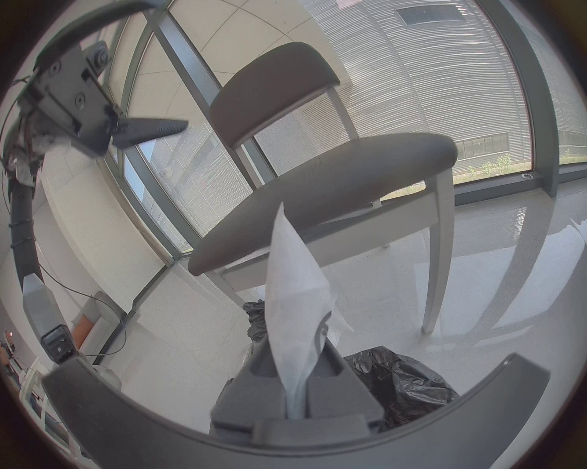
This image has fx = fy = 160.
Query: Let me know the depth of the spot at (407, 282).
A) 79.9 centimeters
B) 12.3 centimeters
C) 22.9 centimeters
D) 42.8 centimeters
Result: D
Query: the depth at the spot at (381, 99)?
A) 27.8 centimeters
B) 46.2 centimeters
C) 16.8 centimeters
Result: B
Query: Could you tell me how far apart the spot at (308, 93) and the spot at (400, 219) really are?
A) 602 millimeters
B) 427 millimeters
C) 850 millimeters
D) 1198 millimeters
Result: B
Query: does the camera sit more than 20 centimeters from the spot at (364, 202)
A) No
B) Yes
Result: A
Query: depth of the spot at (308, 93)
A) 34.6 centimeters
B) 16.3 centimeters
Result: A
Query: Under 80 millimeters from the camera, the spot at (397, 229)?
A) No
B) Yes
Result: A
